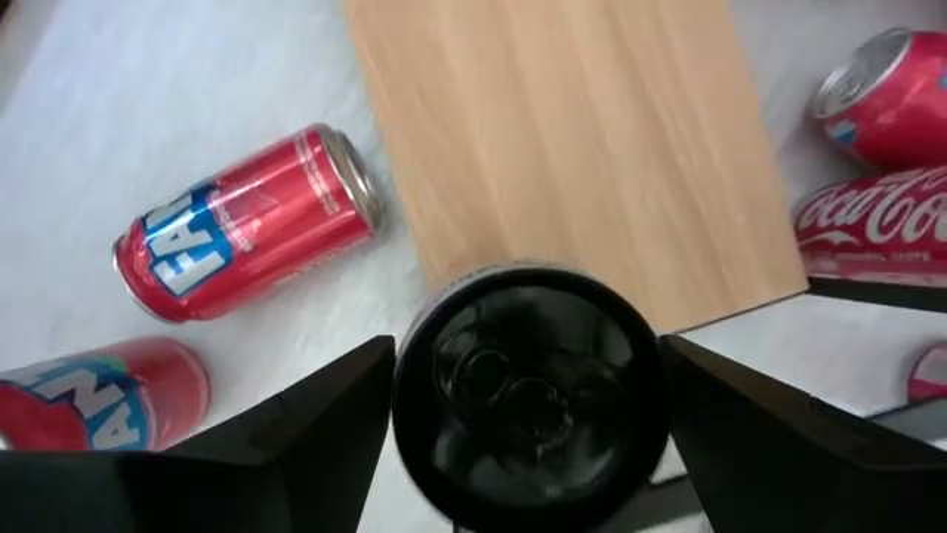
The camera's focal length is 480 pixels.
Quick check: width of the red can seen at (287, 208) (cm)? around 5.7 centimeters
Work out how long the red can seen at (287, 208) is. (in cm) around 12.2 centimeters
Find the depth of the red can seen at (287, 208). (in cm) around 22.3 centimeters
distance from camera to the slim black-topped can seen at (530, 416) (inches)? around 3.7 inches
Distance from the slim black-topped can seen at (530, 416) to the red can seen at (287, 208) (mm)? around 172 millimeters
